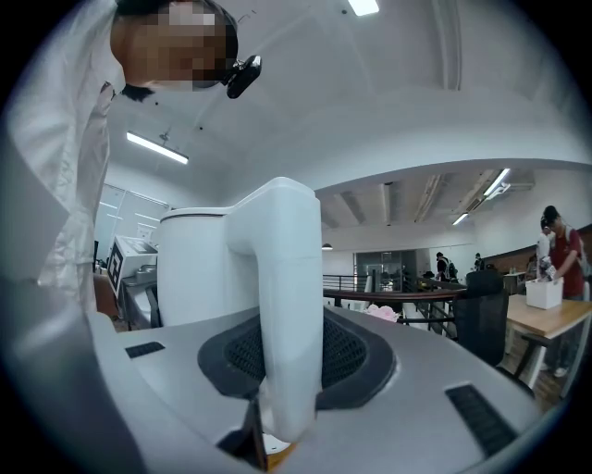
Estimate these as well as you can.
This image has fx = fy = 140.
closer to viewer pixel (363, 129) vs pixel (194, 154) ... pixel (363, 129)
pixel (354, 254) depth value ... 6.56 m
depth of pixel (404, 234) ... 5.37 m
